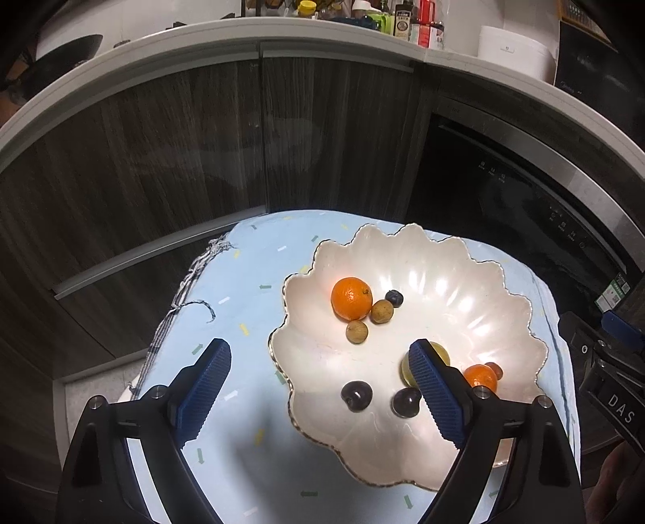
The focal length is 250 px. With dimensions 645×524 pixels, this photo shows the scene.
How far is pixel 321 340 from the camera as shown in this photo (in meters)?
0.240

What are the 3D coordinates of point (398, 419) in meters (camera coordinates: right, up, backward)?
(0.075, -0.134, -0.197)

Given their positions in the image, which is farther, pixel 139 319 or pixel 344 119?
pixel 139 319

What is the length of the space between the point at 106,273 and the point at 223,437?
17.82 inches

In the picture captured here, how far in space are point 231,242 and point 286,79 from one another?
0.977ft

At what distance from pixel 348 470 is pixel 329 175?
53.3 cm

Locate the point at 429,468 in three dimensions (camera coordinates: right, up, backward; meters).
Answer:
(0.090, -0.157, -0.142)

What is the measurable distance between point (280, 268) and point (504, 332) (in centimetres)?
29.5

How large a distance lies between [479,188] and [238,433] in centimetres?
59.5

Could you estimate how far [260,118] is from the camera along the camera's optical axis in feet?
1.193

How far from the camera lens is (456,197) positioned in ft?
1.659

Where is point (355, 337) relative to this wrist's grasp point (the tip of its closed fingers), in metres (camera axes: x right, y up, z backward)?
(0.037, -0.027, -0.112)

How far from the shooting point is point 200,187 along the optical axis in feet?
1.323

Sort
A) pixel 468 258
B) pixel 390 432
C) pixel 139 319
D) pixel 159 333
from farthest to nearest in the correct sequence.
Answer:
pixel 139 319 → pixel 468 258 → pixel 159 333 → pixel 390 432

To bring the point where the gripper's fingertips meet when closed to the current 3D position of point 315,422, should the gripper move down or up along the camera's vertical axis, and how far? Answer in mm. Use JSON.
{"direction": "down", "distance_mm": 72}

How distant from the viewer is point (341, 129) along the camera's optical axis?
450mm

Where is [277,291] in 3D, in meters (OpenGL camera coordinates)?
(-0.050, -0.019, -0.297)

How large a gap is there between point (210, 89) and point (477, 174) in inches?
21.20

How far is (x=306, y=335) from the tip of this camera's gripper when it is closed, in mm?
102

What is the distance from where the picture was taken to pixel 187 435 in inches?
2.45

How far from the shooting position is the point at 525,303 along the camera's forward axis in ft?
0.701

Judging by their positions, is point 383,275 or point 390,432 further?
point 383,275

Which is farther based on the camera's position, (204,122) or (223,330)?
(204,122)

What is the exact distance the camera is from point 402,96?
0.439 m

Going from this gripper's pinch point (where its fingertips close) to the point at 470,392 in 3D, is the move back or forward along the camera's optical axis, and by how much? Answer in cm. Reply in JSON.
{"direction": "back", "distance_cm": 6.3}

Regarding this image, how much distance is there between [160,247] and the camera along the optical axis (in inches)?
17.17

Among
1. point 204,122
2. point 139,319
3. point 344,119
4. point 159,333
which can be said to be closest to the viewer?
point 159,333
